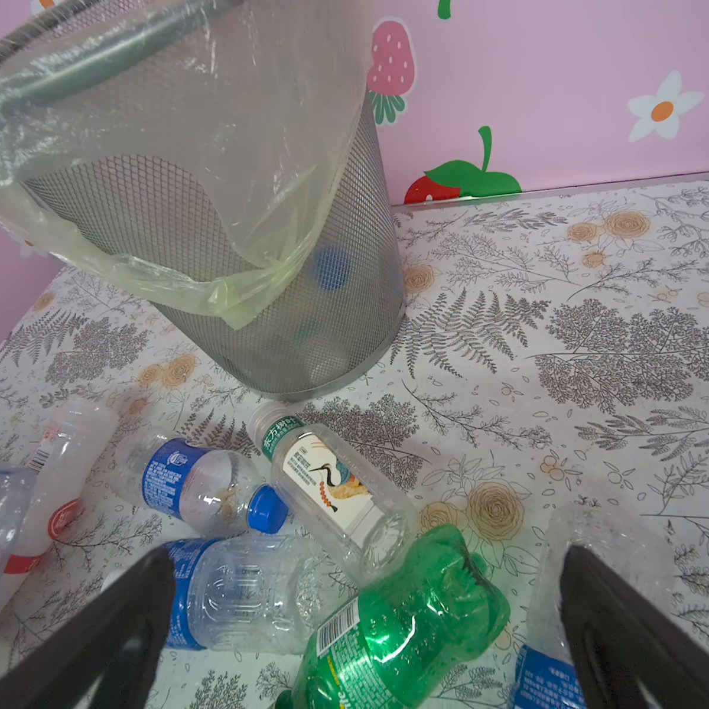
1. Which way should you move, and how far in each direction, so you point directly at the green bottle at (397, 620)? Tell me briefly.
1.8 centimeters to the right and 13.0 centimeters down.
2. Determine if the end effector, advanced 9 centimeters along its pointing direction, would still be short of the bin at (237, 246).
yes
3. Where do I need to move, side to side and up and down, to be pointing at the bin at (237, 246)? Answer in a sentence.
The move is 6.6 centimeters to the left and 3.7 centimeters up.
